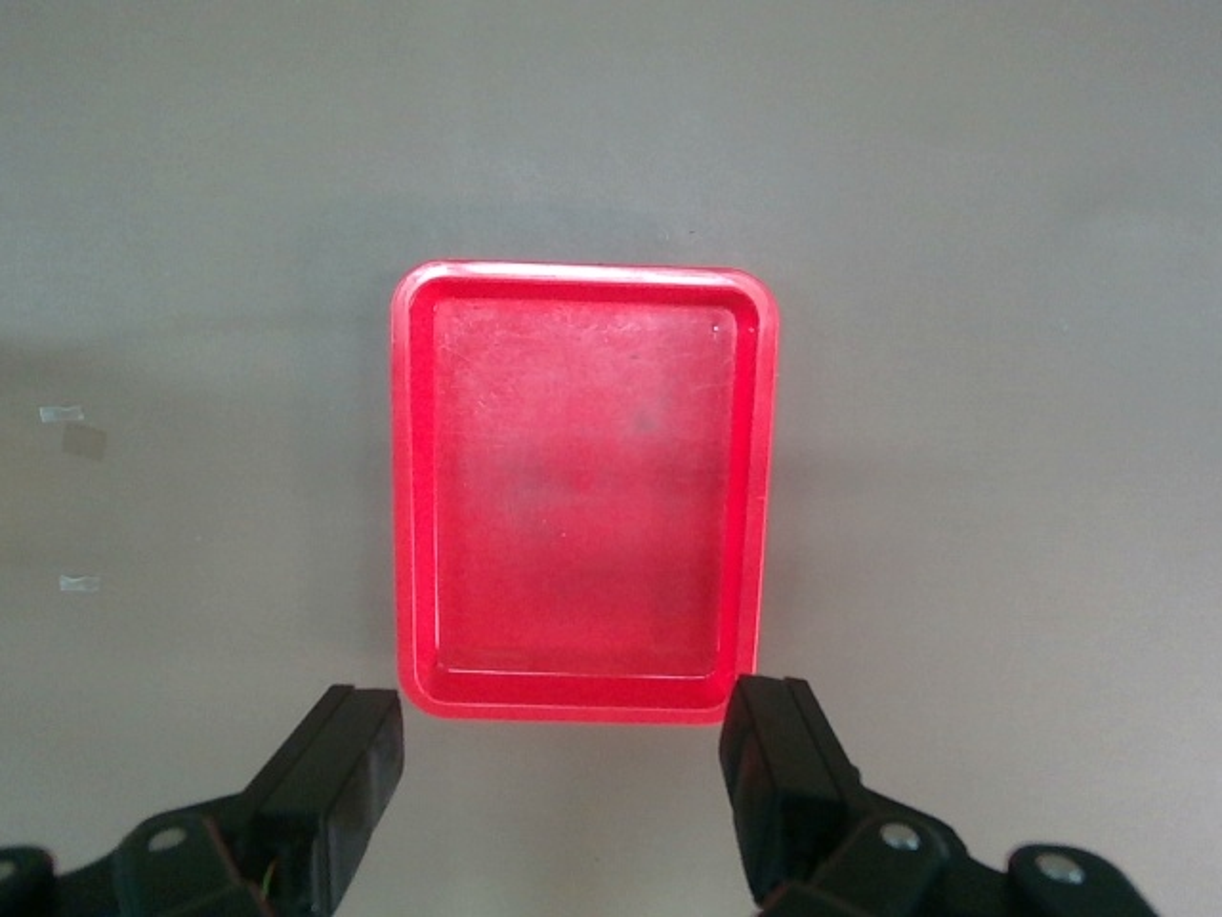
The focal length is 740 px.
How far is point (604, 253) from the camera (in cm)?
52.3
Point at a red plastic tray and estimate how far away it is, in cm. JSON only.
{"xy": [583, 409], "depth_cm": 54.0}
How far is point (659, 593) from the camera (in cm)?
56.4
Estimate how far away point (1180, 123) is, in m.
0.507
